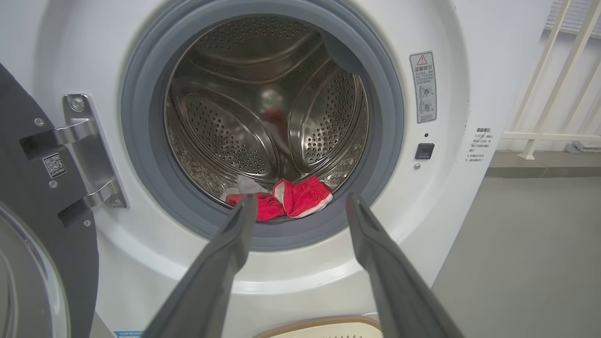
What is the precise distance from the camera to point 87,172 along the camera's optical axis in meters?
0.248

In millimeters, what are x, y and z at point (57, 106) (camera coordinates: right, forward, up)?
(-257, 222, 78)

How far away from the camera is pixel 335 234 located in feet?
1.189

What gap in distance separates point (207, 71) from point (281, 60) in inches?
7.25

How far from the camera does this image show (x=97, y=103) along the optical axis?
0.232 meters

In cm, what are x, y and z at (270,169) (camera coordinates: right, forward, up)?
(-9.2, 67.8, 3.5)

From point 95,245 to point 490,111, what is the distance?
495mm

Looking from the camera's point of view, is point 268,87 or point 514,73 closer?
point 514,73

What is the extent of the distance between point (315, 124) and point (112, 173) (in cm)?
46.4

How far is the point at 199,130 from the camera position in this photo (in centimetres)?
62.9

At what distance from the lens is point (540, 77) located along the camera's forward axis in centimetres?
117.4

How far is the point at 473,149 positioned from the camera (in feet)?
0.959

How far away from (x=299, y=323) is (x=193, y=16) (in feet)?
1.594

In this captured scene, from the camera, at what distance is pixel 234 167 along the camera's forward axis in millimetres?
679

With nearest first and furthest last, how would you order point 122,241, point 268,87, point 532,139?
1. point 122,241
2. point 268,87
3. point 532,139

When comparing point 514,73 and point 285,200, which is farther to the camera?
point 285,200

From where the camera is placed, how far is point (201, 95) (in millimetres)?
578
